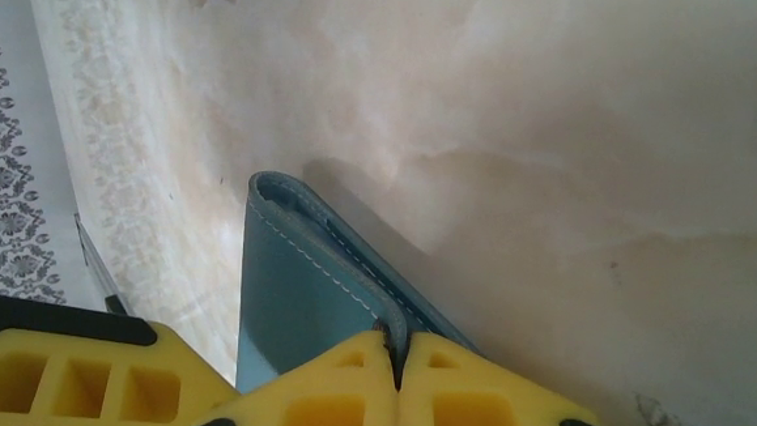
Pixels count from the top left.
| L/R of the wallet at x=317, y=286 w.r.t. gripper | Left |
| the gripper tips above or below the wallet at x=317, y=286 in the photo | Below |
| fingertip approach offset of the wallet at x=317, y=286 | 1.8 cm |
